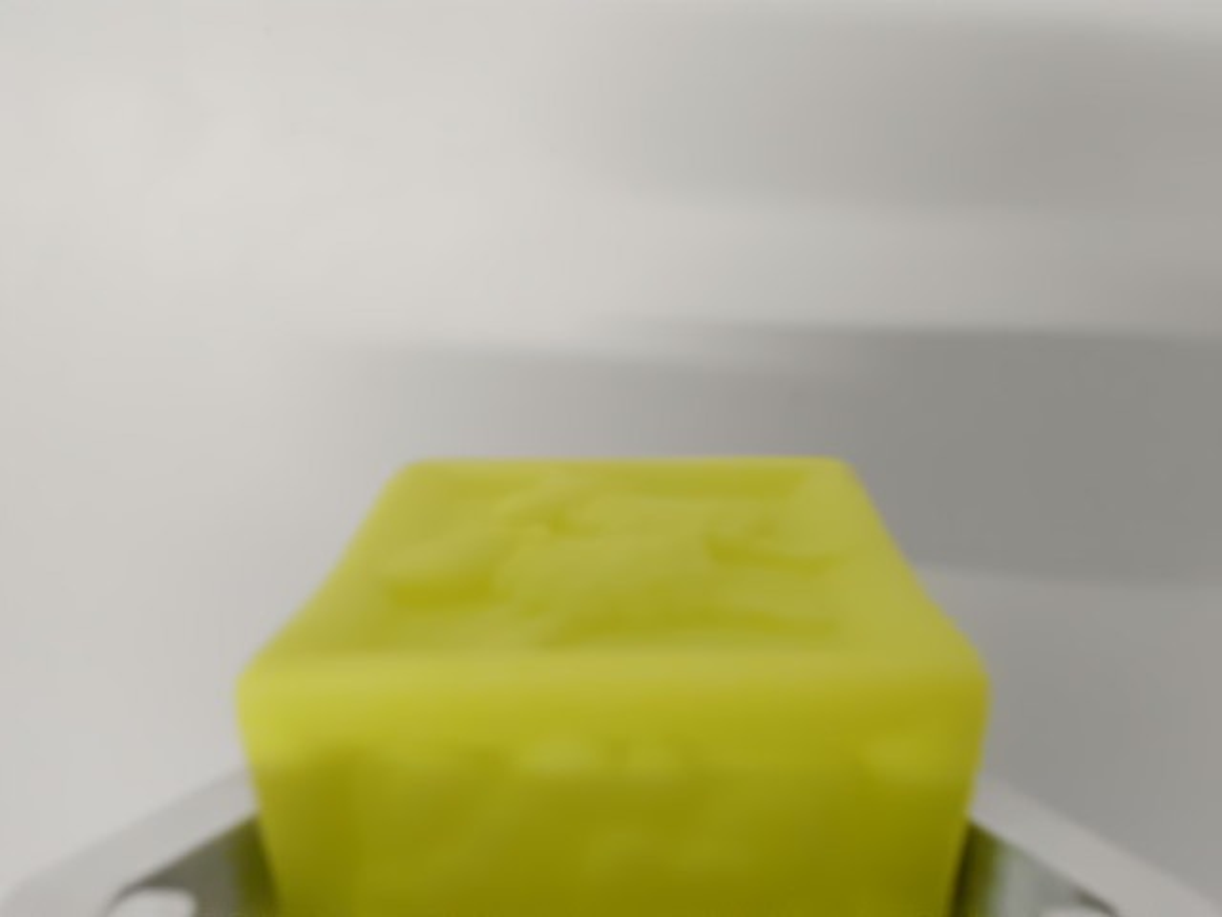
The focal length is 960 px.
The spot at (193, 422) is 0 centimeters above the table.
